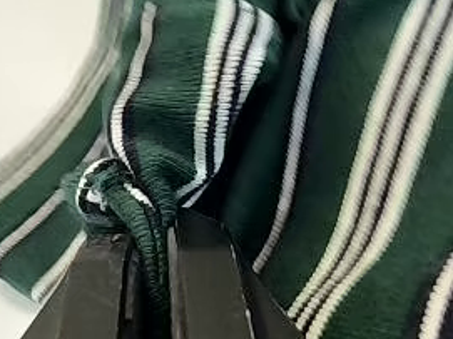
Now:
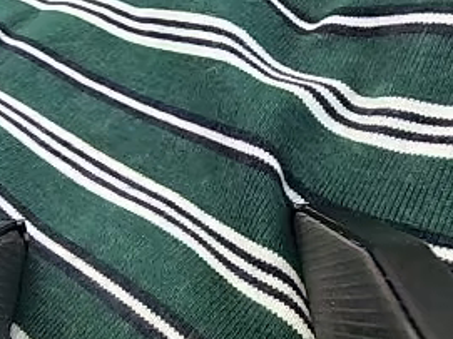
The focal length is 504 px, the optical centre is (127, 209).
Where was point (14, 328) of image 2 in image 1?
moved
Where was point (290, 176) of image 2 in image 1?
moved
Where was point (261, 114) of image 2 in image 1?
moved
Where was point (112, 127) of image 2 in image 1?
moved
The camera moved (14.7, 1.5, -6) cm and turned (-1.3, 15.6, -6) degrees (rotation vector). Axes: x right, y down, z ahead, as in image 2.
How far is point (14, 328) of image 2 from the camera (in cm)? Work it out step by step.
Same point in image 1: it moved, so can't triangulate
Depth by eye ≈ 9.9 cm
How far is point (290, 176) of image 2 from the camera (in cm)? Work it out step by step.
Same point in image 1: it moved, so can't triangulate
Depth by eye ≈ 9.7 cm
